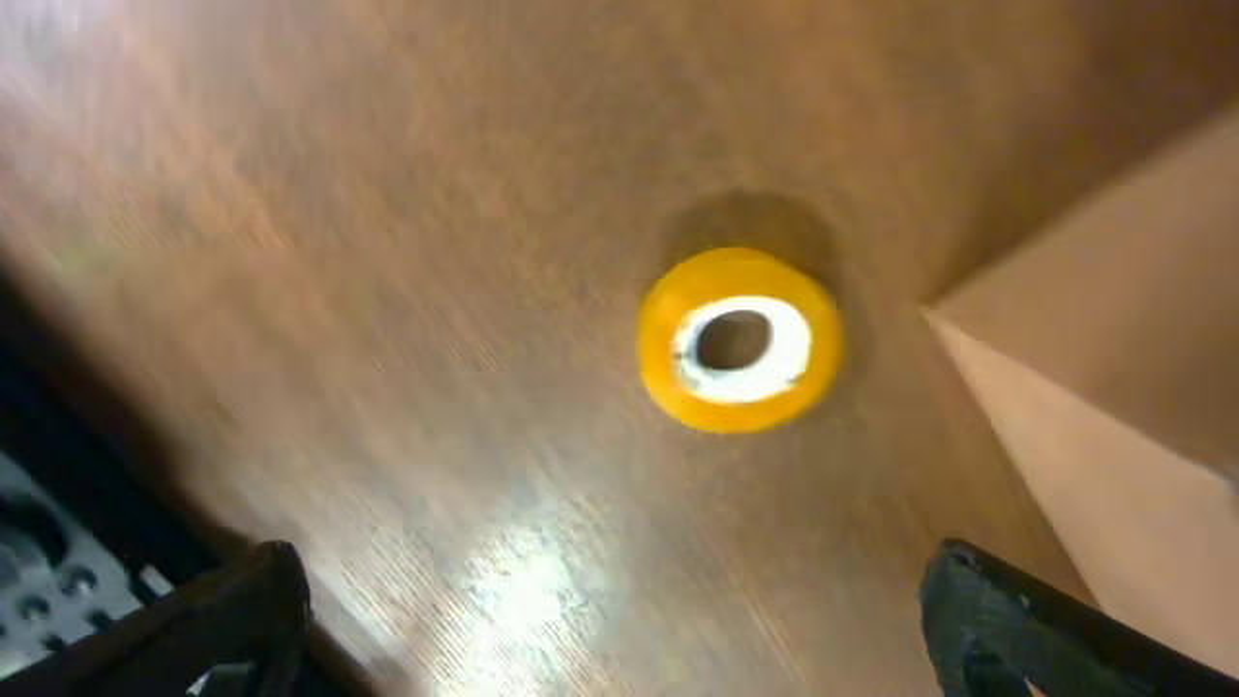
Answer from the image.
### Before I do anything, I need to know how wide the yellow tape roll near 732,279 is. Measure in cm.
5.9

